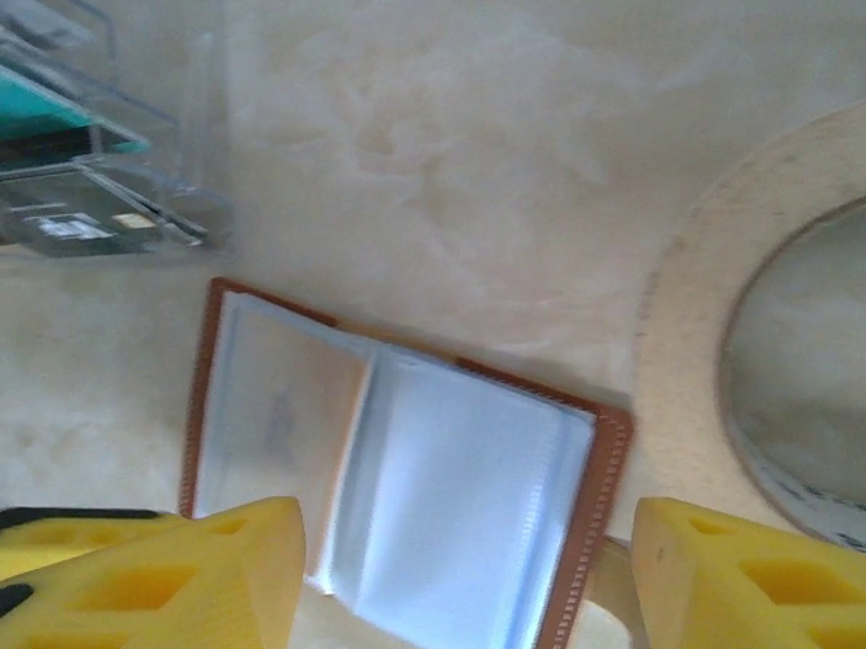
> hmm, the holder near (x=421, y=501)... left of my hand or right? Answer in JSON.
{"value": "left"}
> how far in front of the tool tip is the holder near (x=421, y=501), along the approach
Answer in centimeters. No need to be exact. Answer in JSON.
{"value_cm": 7}
